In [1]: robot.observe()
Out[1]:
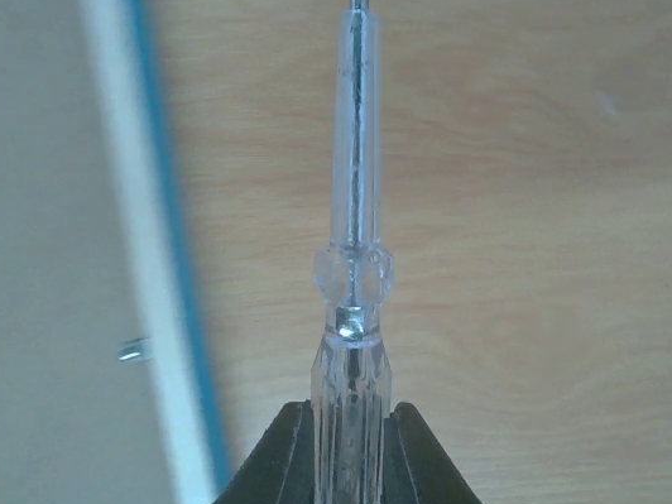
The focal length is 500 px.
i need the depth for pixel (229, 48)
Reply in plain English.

It's roughly 20.9 cm from the lens.

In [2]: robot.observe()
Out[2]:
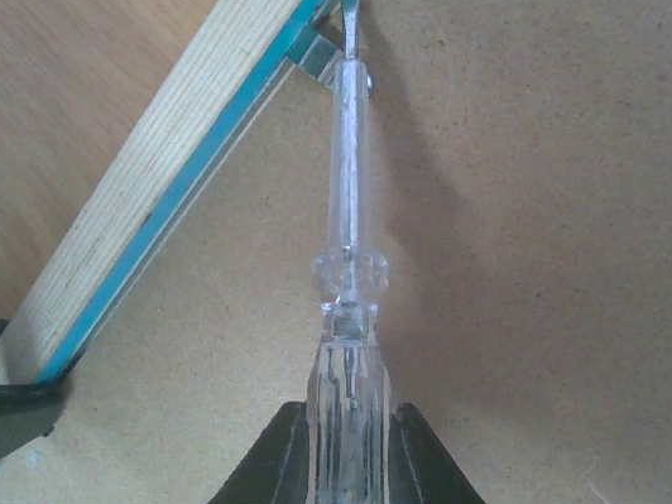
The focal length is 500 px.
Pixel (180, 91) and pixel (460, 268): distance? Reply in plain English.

Estimated: 7.2 cm.

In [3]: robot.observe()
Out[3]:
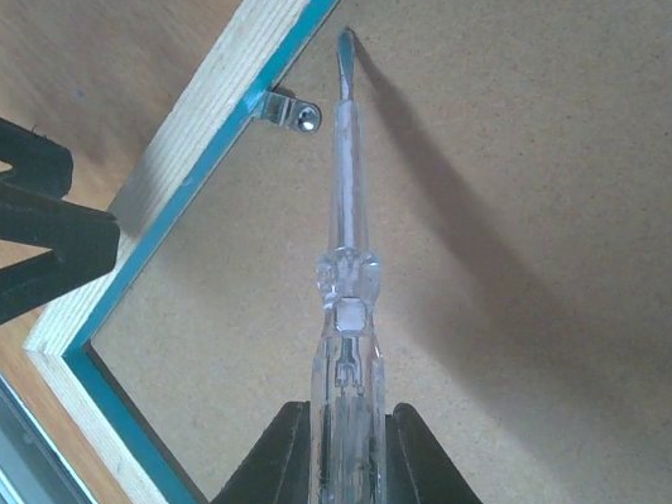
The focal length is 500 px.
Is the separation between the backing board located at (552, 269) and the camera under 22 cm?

yes

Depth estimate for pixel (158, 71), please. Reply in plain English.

15.7 cm or so.

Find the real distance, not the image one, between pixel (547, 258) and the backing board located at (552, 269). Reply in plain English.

Estimated: 0.3 cm.

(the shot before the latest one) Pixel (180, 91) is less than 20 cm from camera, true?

yes

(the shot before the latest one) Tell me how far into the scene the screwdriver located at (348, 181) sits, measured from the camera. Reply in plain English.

9.7 cm, roughly.

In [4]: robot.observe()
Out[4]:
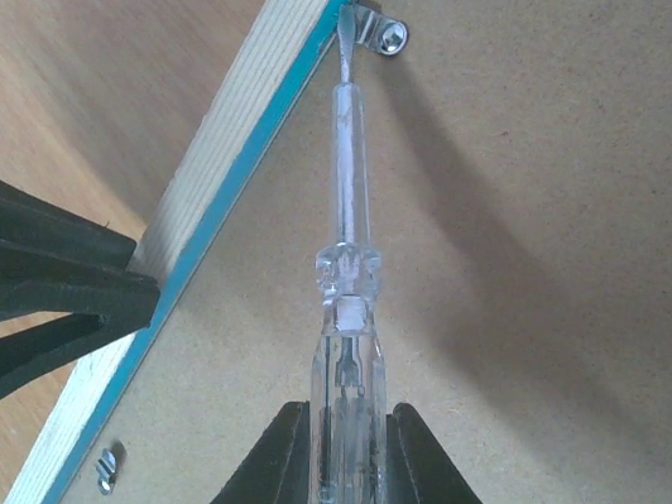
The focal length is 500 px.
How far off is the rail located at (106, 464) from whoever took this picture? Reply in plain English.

About 17.5 cm from the camera.

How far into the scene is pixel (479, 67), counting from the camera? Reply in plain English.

Roughly 10.4 cm from the viewpoint.

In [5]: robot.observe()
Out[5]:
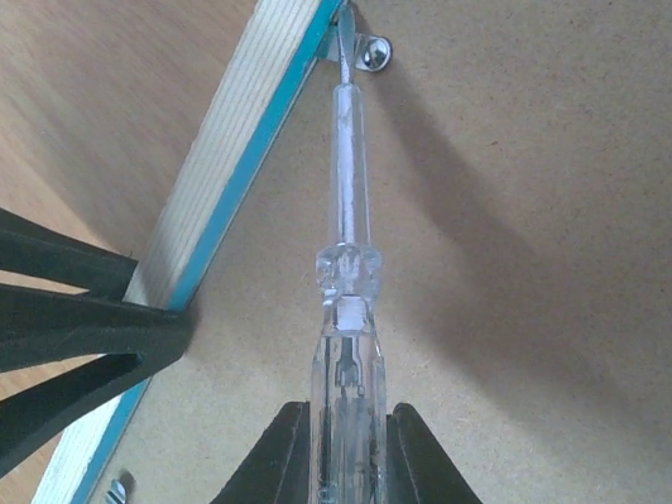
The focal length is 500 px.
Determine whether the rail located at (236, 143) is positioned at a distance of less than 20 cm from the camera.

yes

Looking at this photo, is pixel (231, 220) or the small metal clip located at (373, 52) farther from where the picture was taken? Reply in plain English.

My answer is pixel (231, 220).

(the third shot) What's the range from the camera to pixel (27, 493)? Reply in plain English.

Depth: 22.4 cm.

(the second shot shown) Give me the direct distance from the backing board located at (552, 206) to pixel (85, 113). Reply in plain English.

The distance is about 11.8 cm.

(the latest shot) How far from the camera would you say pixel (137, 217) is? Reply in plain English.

Around 16.5 cm.

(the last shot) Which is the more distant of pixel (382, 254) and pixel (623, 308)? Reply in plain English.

It would be pixel (382, 254).

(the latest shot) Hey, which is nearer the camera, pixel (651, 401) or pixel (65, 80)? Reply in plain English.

Going with pixel (651, 401).

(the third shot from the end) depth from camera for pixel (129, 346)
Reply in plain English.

Maybe 18.0 cm.

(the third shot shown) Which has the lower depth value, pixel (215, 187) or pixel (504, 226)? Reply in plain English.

Pixel (504, 226) is the nearer one.

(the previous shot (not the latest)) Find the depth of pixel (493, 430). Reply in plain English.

About 11.1 cm.

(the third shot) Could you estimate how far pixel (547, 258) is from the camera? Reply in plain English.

Its depth is about 11.5 cm.

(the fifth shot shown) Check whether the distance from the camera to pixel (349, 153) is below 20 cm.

yes

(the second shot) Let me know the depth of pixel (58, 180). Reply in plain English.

Maybe 13.8 cm.

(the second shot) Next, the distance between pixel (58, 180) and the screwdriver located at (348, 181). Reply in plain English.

roughly 8.9 cm

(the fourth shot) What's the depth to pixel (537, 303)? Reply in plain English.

10.4 cm from the camera.

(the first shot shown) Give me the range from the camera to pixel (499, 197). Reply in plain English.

It's 20.0 cm away.

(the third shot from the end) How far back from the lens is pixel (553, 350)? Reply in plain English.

Close to 11.8 cm.

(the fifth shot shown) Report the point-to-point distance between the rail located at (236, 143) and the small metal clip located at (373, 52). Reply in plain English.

Just about 3.8 cm.

